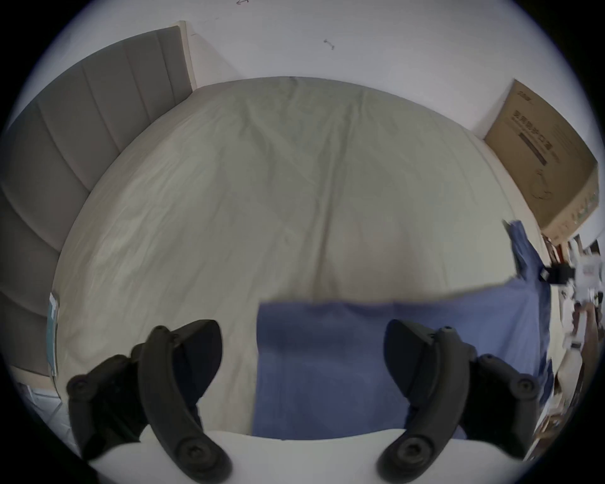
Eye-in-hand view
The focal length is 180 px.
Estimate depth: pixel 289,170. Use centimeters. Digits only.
21.4
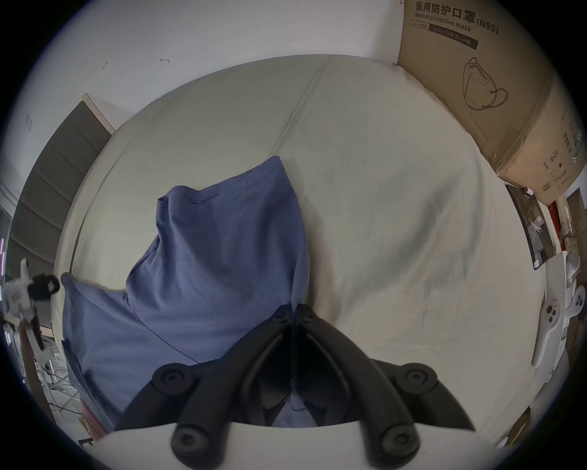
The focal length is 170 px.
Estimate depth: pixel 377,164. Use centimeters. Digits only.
16.1
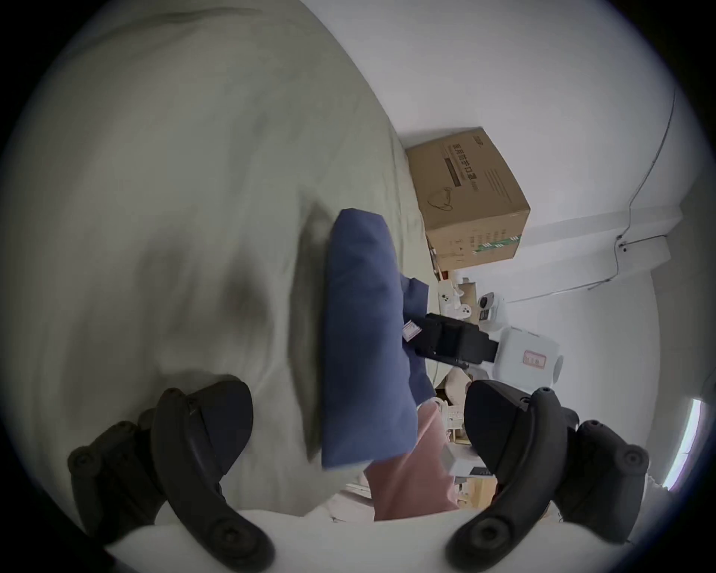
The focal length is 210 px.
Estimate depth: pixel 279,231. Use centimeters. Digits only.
12.6
